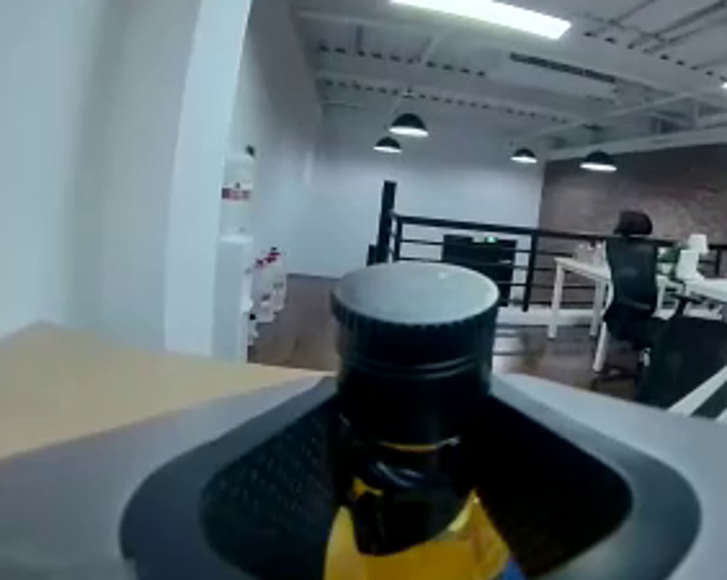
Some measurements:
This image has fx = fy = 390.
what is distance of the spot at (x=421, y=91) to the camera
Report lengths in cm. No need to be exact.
388

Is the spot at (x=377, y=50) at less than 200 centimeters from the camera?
No

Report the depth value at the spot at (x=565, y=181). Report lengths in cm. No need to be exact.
481

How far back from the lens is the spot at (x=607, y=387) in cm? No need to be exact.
231

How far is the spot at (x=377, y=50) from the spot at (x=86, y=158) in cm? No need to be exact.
361

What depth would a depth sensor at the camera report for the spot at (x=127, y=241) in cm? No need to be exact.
116

